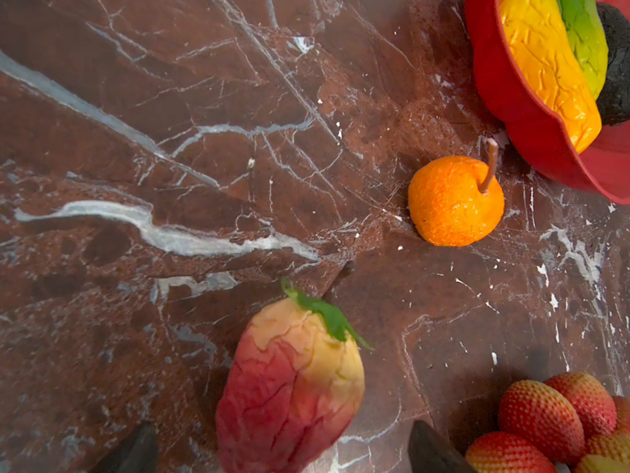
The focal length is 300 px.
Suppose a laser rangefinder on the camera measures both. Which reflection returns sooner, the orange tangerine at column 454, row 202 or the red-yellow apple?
The red-yellow apple.

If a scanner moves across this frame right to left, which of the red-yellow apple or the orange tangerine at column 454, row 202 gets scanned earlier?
The orange tangerine.

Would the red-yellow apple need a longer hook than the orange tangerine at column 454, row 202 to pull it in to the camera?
No.

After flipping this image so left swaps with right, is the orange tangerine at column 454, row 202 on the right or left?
Left.

